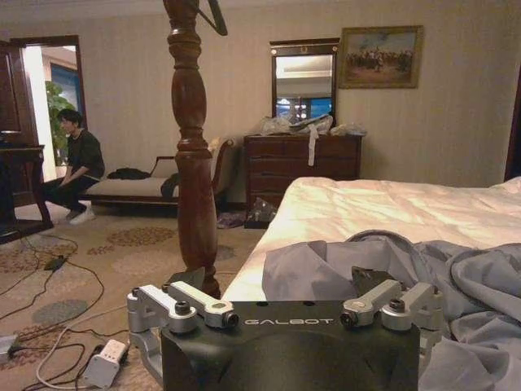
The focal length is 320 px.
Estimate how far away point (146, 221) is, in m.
3.44
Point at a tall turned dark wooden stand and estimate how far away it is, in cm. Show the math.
Pixel: (194, 162)
Edge pixels: (177, 149), (207, 147)
Span in the image = √((207 - 177)² + (149 - 147)²) = 30 px
True span ≈ 7.1 cm
Distance = focal length · true span / span in the image = 320 · 7.1 / 30 = 75.7 cm
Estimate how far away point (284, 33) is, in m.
3.55
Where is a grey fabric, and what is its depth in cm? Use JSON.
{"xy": [464, 277], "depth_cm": 40.9}
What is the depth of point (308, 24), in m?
3.50
